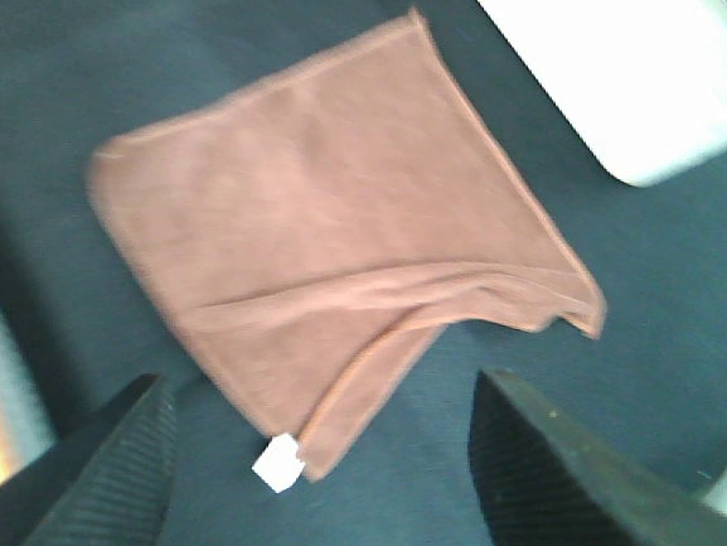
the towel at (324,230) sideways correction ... 0.3 in right
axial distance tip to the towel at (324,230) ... 15.0 in
